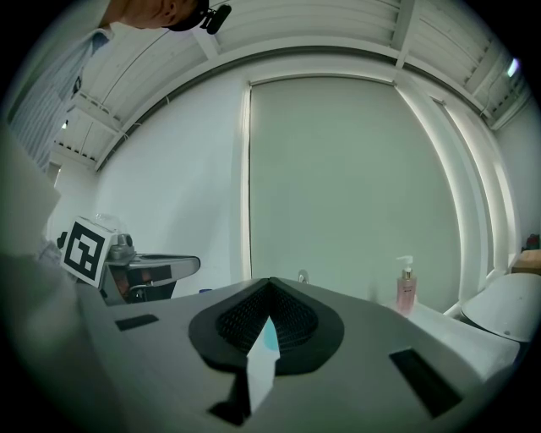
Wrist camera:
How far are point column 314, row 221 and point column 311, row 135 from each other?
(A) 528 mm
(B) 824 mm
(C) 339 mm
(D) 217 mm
A

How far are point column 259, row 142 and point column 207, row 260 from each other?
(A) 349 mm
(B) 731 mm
B

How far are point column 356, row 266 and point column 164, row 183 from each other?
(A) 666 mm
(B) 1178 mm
B

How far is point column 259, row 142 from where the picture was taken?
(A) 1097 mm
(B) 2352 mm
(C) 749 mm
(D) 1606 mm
C

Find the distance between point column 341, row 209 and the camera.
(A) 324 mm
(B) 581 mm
B

